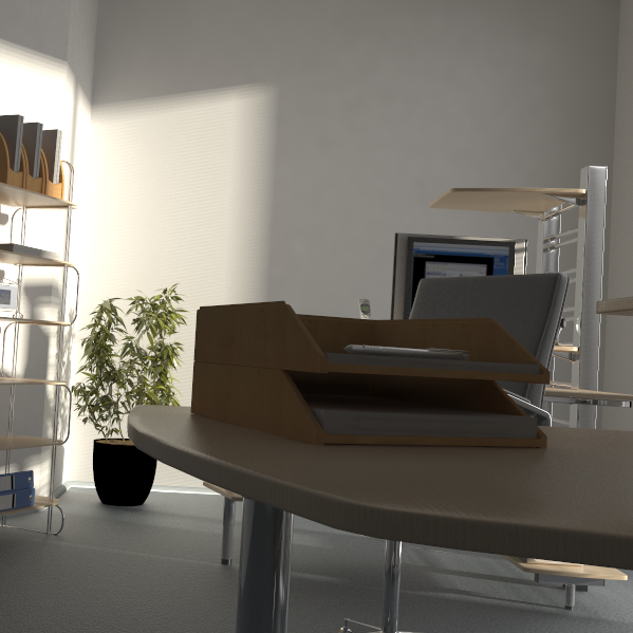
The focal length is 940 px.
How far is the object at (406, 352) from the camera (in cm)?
82.8
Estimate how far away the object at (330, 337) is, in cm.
92.3
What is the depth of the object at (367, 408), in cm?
92.1
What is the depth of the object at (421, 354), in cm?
85.7
